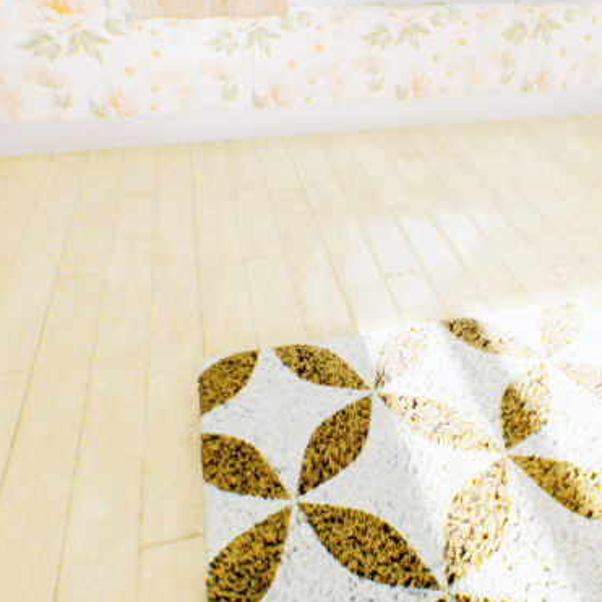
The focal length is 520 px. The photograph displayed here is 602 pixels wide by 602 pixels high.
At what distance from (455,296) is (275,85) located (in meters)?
1.64

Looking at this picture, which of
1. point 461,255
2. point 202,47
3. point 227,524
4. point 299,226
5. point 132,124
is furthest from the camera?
point 132,124

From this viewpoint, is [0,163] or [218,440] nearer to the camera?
[218,440]

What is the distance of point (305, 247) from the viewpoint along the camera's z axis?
7.12 ft

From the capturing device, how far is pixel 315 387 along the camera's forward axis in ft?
5.11

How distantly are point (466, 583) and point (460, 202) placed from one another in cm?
175

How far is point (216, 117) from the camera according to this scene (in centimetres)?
289

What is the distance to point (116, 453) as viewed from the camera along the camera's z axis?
146 cm

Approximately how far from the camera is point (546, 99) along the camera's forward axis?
311cm

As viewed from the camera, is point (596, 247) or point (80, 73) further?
point (80, 73)

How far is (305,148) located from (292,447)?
192 cm

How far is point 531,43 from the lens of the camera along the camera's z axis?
288cm

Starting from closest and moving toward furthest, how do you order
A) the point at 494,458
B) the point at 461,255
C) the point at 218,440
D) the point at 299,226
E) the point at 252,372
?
the point at 494,458, the point at 218,440, the point at 252,372, the point at 461,255, the point at 299,226

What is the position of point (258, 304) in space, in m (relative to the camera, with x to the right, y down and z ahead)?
(-0.14, 0.01, 1.91)

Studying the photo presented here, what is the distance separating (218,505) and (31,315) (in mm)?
1037

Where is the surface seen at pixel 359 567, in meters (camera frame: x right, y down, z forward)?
(0.14, 0.60, 1.15)

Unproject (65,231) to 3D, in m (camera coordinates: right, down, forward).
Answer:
(-0.97, -0.29, 2.31)

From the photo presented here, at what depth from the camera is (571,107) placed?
3175 mm

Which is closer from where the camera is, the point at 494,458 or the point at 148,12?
the point at 494,458

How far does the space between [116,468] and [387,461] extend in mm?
715

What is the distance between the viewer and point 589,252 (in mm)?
2079

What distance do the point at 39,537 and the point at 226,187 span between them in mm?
1705

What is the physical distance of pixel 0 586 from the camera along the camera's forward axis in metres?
1.22
